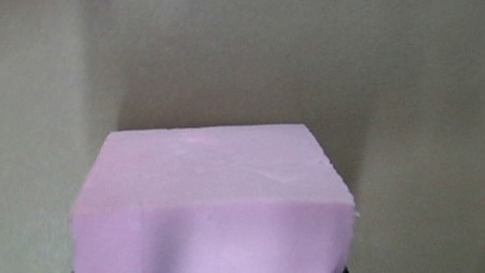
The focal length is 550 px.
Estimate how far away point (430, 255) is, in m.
0.188
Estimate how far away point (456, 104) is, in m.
0.182
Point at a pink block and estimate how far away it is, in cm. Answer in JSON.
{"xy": [214, 231], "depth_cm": 11.5}
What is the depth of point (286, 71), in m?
0.178
